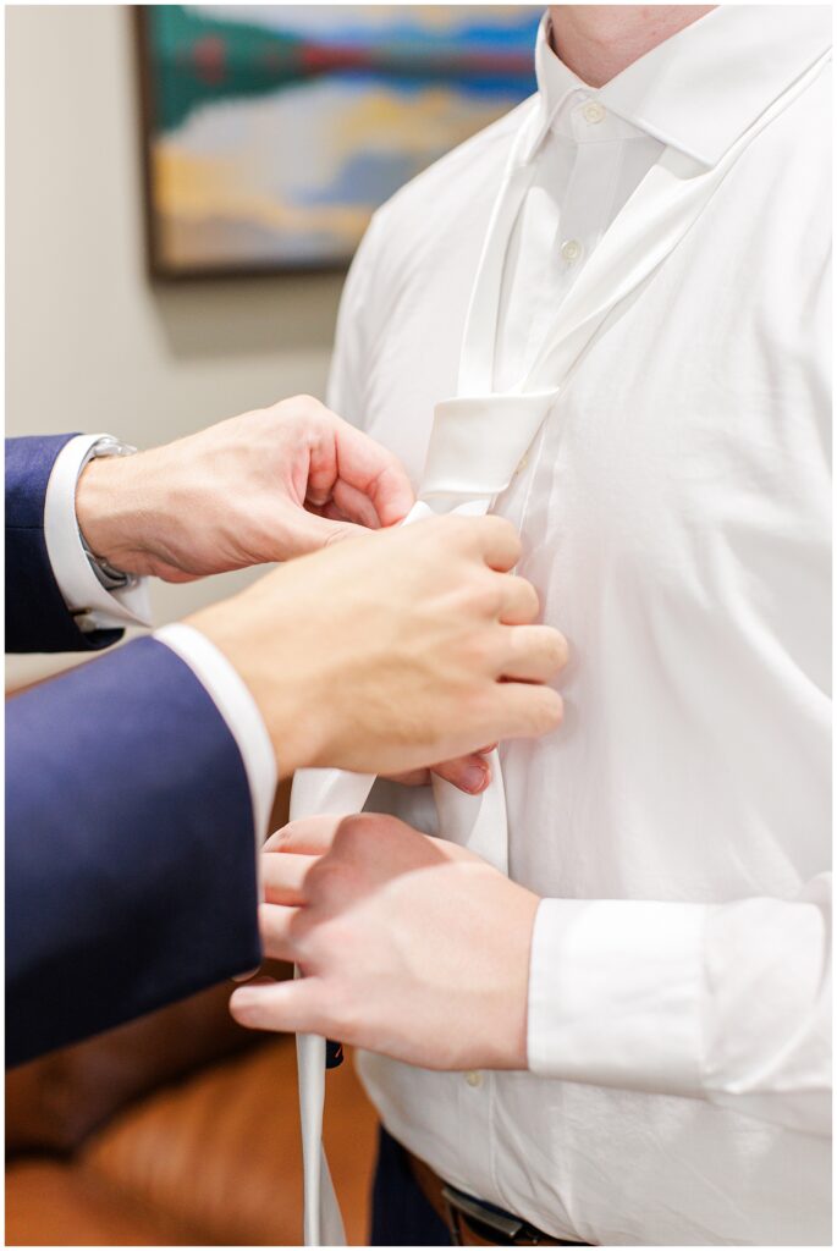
dist the belt buckle at pixel (483, 1217) to the wristwatch at pixel (99, 561) ... 337 millimetres
dist the surface at (9, 604) to the surface at (793, 1070) ... 440 millimetres
dist the white dress shirt at pixel (653, 645) to the surface at (451, 966) ... 138 millimetres
extra depth of the wristwatch at pixel (99, 561) over the surface at (567, 780) ... 147 millimetres
the belt buckle z-depth ... 814 millimetres
lens-to-white dress shirt at pixel (653, 645) distance ... 718 millimetres
the surface at (451, 966) distance from lens ... 699 millimetres
